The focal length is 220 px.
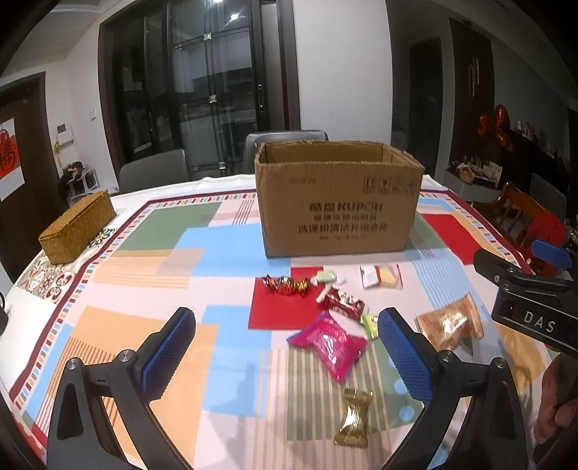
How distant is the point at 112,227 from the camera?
1.619 feet

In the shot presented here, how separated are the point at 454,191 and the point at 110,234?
8.699 ft

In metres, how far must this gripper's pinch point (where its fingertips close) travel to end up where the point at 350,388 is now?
0.128

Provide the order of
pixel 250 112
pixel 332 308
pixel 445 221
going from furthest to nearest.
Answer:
pixel 250 112
pixel 445 221
pixel 332 308

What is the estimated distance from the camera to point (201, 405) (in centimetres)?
16.4

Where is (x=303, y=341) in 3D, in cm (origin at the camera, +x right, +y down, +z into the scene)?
(1.7, 9.6, 20.7)

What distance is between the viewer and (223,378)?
0.190 m

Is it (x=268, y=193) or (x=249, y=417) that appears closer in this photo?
(x=249, y=417)

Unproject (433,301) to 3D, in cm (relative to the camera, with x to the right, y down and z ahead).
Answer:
(19.9, 7.5, 24.7)

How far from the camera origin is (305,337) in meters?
0.210

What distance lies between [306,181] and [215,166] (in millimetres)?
1459

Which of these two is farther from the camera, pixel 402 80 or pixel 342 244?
pixel 402 80

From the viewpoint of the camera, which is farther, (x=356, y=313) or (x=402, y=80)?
(x=402, y=80)

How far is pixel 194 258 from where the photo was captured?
35.2 centimetres

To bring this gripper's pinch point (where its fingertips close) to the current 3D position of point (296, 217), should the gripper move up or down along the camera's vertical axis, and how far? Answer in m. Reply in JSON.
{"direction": "up", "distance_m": 0.073}

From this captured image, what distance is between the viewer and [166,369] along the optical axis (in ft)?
0.225

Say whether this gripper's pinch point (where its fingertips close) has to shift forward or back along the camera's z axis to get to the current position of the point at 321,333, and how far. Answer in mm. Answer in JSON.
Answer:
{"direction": "forward", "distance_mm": 72}

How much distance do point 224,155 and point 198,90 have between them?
533 mm

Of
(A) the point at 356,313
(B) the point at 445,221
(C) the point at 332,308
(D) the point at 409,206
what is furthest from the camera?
(B) the point at 445,221

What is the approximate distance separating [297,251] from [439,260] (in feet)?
0.788

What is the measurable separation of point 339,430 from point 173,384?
0.172 metres

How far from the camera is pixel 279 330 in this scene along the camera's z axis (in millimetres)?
239

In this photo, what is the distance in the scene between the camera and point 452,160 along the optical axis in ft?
5.999

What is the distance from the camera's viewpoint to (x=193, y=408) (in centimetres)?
16.0

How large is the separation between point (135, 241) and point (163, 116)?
4.737ft

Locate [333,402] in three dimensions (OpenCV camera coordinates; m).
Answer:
(0.043, 0.146, 0.166)

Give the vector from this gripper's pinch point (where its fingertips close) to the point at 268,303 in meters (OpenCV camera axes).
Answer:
(-0.023, 0.038, 0.141)
